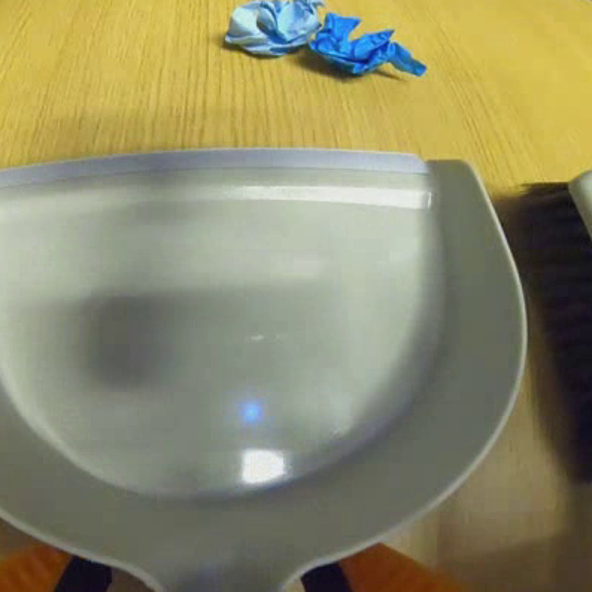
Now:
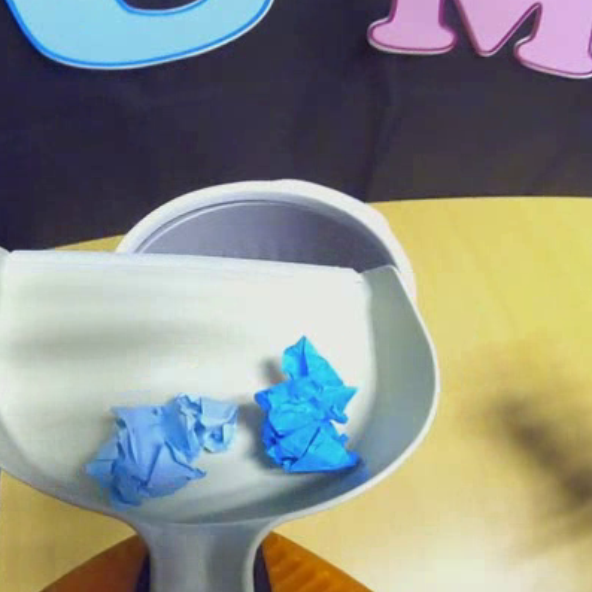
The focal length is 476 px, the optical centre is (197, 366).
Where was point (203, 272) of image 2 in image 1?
moved
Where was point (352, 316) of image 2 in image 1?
moved
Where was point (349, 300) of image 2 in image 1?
moved
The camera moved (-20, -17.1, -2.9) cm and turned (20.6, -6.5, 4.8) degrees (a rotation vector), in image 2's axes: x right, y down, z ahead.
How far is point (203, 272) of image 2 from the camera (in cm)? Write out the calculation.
In image 1: it moved, so can't triangulate
Depth by eye ≈ 16.1 cm
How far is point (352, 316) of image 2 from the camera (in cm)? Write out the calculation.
In image 1: it moved, so can't triangulate
Depth by eye ≈ 16.5 cm
